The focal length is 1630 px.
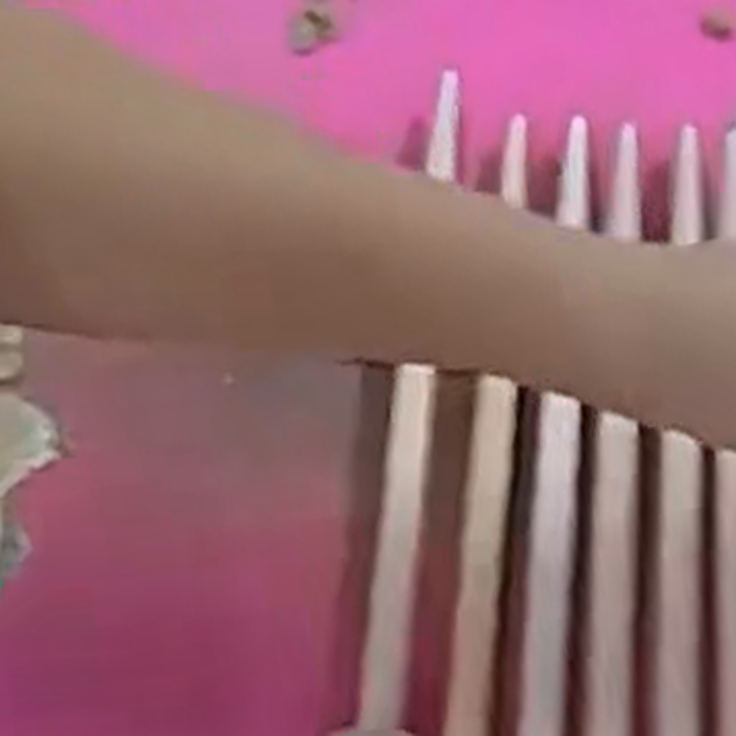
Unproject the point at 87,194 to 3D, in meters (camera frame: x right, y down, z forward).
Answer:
(-0.064, -0.039, 0.372)

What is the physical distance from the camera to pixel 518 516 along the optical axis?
0.43 m

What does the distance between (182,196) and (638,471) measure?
0.14 m

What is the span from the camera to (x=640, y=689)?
16.32 inches

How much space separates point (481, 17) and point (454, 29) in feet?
0.04

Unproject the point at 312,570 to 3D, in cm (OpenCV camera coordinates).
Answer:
(-1.6, 5.9, 47.8)

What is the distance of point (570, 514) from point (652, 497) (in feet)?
0.07

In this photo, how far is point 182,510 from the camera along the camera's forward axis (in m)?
0.49

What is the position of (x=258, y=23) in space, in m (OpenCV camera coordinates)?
(-0.038, -0.120, 0.571)

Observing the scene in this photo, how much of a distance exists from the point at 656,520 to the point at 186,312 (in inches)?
5.11

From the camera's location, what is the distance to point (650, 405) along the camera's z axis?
0.39 metres

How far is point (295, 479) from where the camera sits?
494 millimetres

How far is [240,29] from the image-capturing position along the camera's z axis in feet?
1.86

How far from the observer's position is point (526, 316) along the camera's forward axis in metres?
0.38

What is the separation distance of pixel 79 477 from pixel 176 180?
149 mm

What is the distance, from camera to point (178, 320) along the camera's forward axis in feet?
1.33

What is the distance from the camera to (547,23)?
56.5 centimetres

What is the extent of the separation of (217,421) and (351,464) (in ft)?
0.15
